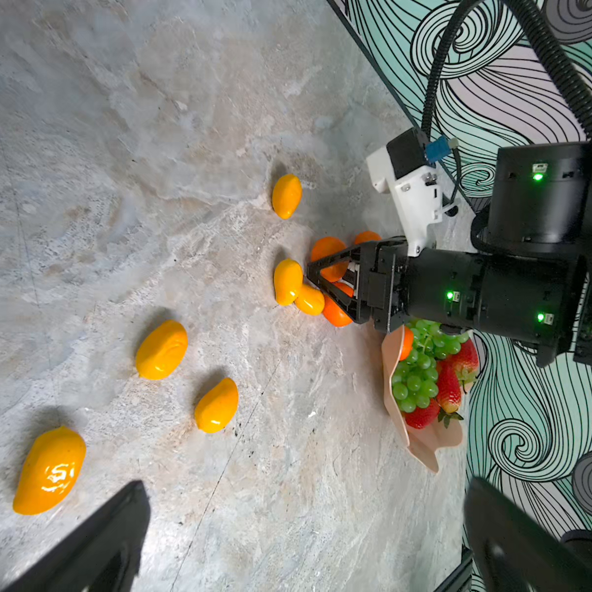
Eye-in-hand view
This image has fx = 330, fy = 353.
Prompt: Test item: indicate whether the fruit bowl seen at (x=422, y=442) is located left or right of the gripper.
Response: right

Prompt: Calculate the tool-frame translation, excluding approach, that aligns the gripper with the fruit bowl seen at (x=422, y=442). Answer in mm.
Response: right 152 millimeters and down 268 millimeters

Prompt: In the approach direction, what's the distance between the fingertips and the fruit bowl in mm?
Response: about 253 millimeters

